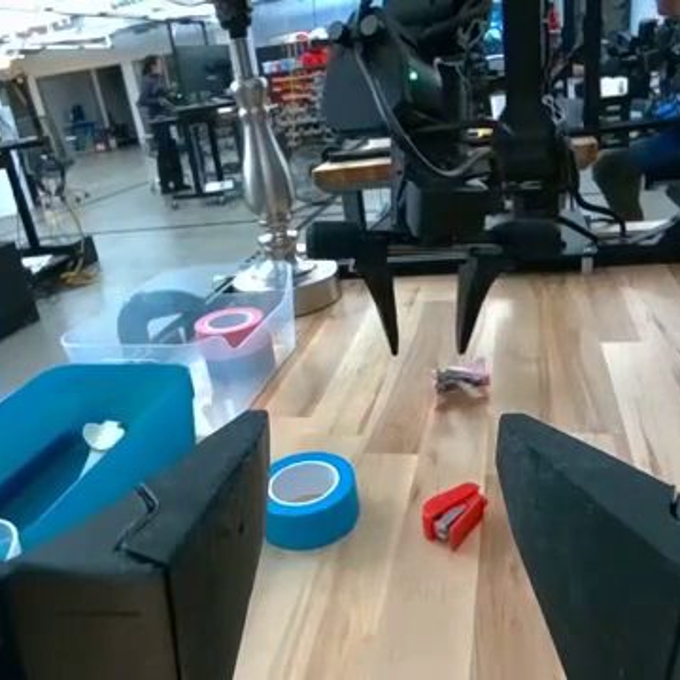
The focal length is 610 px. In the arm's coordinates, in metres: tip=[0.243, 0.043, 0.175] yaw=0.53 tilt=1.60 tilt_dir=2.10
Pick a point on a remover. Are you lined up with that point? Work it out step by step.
Remover: pixel (463, 380)
Going straight down, the gripper lands: below the image
Gap right in the image ≈ 0.076 m
Gap up in the image ≈ 0.359 m
Image right, in the arm's axes = (cos(yaw), sin(yaw)) = (cos(0.53), sin(0.53)) = (0.863, 0.506)
Image up, in the arm's axes = (-sin(yaw), cos(yaw)) = (-0.506, 0.863)
Move = gap right · image right + gap up · image up = 0.076 · (0.863, 0.506) + 0.359 · (-0.506, 0.863) = (-0.116, 0.348) m
Goal = tip + move = (0.243, 0.043) + (-0.116, 0.348) = (0.127, 0.391) m
Length of the move = √((-0.116)² + 0.348²) = 0.367 m
Lined up (within 0.02 m)? 0.367 ≥ 0.02, so no
